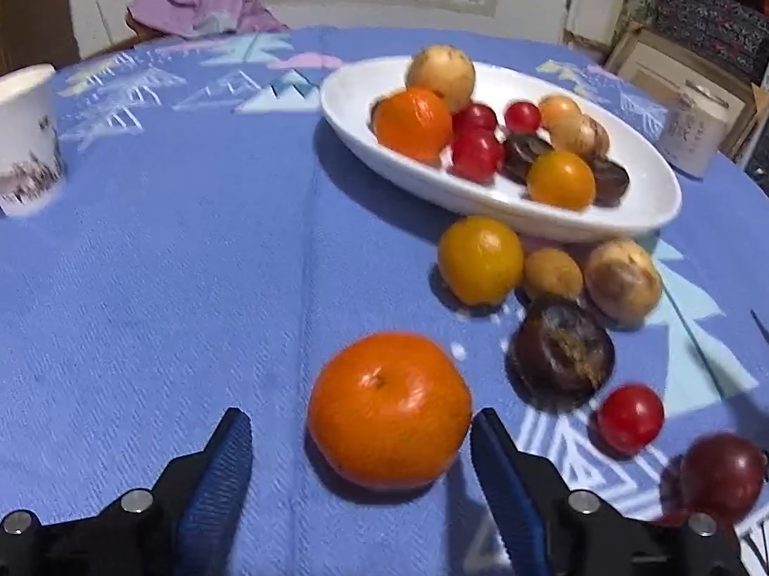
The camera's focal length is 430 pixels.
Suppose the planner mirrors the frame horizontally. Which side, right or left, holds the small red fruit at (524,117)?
Left.
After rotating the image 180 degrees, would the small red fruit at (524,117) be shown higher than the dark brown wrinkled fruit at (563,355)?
No.
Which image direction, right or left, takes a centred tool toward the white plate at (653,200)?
Right.
